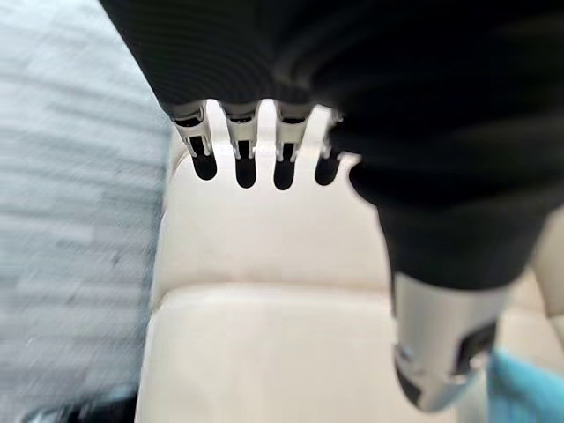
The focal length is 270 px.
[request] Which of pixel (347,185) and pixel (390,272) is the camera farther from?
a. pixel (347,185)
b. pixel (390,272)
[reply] a
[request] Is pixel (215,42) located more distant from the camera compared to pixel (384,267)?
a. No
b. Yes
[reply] a
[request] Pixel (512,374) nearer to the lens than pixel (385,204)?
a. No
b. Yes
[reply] a
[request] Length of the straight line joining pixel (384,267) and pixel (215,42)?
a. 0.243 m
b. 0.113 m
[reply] a
